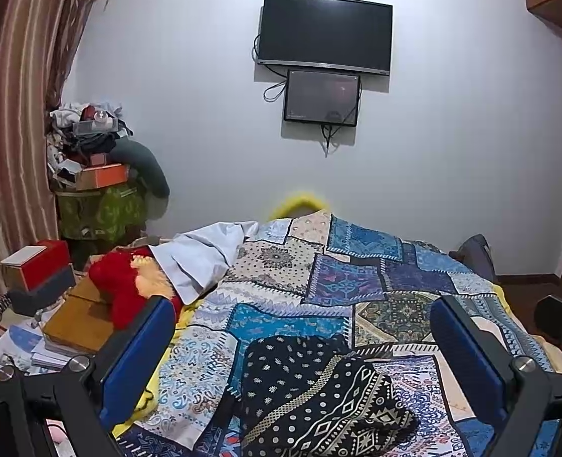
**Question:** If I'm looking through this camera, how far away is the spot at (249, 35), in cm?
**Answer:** 154.5 centimetres.

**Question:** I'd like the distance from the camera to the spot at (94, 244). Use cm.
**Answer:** 154.3 centimetres.

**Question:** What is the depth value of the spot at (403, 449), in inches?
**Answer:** 12.2 inches.

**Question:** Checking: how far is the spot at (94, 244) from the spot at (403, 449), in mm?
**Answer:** 1755 millimetres.

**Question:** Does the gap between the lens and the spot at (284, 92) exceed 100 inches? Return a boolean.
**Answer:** False

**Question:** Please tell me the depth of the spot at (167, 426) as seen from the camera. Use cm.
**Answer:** 35.0 centimetres.

